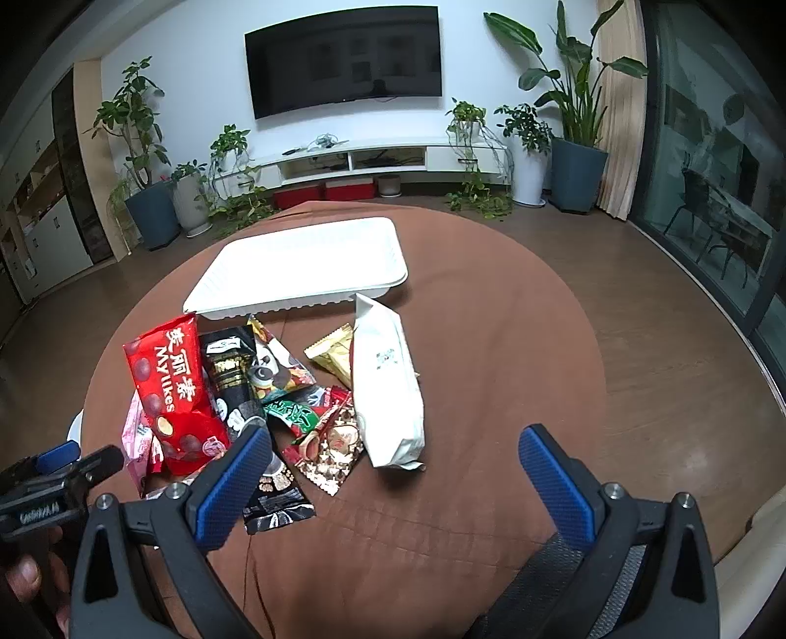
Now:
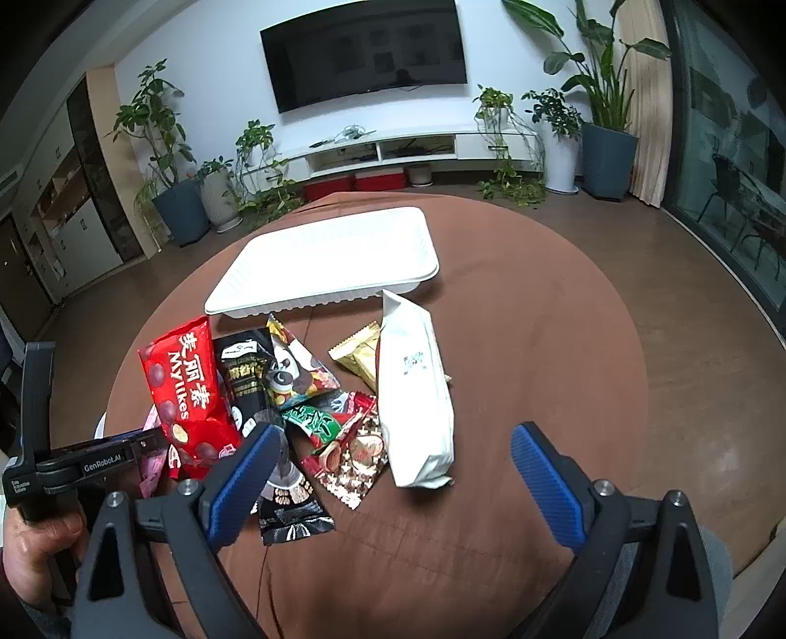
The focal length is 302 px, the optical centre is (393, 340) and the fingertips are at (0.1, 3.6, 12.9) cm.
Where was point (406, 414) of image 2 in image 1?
[380, 404]
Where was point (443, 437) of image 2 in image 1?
[414, 424]
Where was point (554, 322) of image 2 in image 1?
[515, 326]
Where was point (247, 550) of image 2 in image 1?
[232, 541]
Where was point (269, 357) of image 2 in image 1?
[252, 353]
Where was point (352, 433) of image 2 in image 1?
[330, 423]
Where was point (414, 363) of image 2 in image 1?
[386, 359]
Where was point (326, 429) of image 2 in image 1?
[306, 420]
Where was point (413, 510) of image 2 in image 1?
[389, 495]
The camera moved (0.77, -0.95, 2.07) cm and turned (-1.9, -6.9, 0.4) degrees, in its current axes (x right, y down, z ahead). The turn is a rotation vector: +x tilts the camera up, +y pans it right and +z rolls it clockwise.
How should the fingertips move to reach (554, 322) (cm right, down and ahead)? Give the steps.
In image 1: (515, 326)
Lens distortion: too large to triangulate
Depth by eye ≈ 27.9 cm
Right of the camera ≈ 16.6 cm
Down from the camera ≈ -1.9 cm
From the fingertips = (right, down, depth) − fingertips = (16.6, -1.9, 27.9) − (0.1, 3.6, 12.9) = (16.5, -5.5, 15.0) cm
Between the fingers? no
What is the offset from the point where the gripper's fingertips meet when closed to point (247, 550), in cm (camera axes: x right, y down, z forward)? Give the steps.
In image 1: (232, 541)
Lens distortion: too large to triangulate
Depth by eye ≈ 16.3 cm
Right of the camera ≈ -10.7 cm
Down from the camera ≈ 15.5 cm
From the fingertips = (right, down, depth) − fingertips = (-10.7, 15.5, 16.3) − (0.1, 3.6, 12.9) = (-10.8, 11.9, 3.4) cm
Between the fingers? no
